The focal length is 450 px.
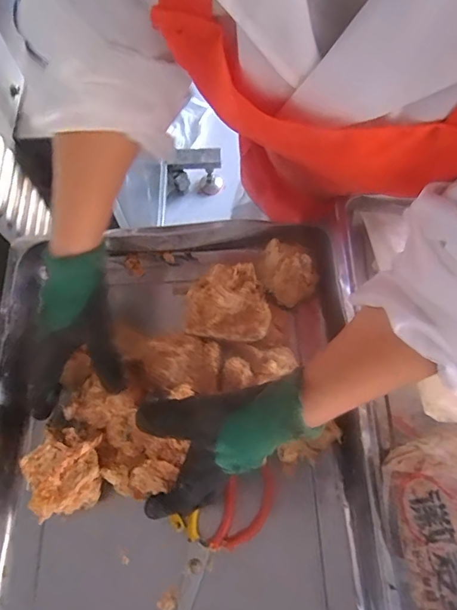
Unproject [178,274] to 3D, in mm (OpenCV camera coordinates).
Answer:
(-63, -39, 575)

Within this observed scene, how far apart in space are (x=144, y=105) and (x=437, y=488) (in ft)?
1.353

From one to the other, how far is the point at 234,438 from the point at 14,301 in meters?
0.317

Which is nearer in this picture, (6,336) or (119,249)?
(6,336)

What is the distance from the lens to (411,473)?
0.397 m

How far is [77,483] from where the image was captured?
0.428m

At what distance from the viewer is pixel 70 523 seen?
47.4 centimetres

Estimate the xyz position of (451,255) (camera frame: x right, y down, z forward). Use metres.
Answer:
(0.148, -0.033, 0.301)

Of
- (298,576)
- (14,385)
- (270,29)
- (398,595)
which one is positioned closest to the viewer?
(270,29)

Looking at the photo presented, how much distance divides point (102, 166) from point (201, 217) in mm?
1177

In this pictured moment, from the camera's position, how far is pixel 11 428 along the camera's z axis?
47.9 centimetres

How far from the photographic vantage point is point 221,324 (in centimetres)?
49.8

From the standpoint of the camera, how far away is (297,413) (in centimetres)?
34.1

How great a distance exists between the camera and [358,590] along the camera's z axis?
0.422 meters

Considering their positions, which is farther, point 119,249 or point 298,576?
point 119,249

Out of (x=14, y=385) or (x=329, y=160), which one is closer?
(x=329, y=160)

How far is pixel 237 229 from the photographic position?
54.6cm

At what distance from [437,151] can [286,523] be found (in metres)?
0.377

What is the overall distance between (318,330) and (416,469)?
0.183 meters

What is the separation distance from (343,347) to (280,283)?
0.172 metres

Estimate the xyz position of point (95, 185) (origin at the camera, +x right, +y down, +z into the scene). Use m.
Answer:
(-0.121, -0.109, 0.413)

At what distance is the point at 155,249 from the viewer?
567 mm

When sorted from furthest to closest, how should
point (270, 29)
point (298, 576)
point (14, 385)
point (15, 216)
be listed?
point (15, 216)
point (14, 385)
point (298, 576)
point (270, 29)
